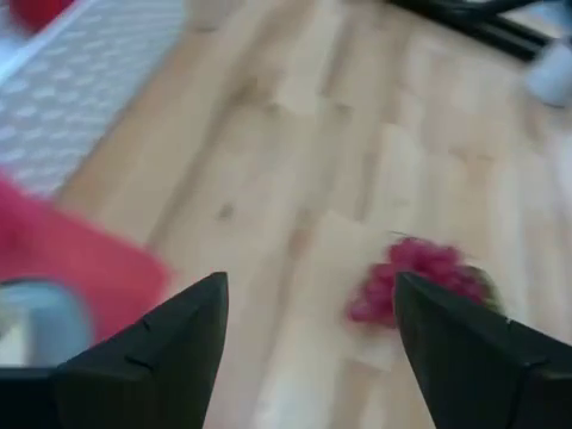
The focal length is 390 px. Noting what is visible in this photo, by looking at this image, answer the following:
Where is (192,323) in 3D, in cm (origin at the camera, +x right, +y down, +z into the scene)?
(-1.8, 2.1, 7.3)

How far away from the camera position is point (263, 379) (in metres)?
0.28

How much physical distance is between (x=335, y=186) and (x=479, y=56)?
1.293 ft

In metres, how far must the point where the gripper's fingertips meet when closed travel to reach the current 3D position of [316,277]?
0.23

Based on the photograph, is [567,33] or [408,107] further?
[567,33]

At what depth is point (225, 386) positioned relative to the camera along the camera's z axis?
0.27 meters

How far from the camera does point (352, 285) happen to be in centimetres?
33.8

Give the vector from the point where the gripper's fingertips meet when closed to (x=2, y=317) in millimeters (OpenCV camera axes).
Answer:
(-150, 31, 78)

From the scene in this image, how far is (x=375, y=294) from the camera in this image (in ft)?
0.96

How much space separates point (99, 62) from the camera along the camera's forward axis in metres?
0.30

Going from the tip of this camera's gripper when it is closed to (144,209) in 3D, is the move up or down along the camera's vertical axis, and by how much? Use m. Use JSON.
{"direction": "up", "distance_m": 0.025}

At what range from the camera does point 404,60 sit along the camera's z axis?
1.779ft

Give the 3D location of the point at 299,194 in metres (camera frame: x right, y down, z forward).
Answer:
(0.013, -0.019, 0.373)

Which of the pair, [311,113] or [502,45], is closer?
[311,113]

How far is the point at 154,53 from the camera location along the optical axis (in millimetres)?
391

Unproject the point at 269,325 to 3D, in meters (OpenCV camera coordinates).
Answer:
(-0.013, 0.087, 0.300)

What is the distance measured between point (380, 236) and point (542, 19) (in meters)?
0.62

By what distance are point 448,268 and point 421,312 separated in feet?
0.80

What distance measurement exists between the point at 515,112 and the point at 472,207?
21.8 cm

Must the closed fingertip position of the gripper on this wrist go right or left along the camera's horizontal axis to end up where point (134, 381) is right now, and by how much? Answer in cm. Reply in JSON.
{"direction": "left", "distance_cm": 2.8}

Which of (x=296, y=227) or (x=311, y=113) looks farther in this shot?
(x=311, y=113)

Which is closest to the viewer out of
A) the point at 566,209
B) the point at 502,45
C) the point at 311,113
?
the point at 311,113

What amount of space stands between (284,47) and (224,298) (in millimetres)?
453

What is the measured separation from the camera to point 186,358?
70 mm

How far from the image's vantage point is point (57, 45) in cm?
24.2

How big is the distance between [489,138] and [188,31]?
0.40m

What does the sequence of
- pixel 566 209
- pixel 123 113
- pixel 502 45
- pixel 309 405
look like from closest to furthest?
pixel 309 405
pixel 123 113
pixel 566 209
pixel 502 45
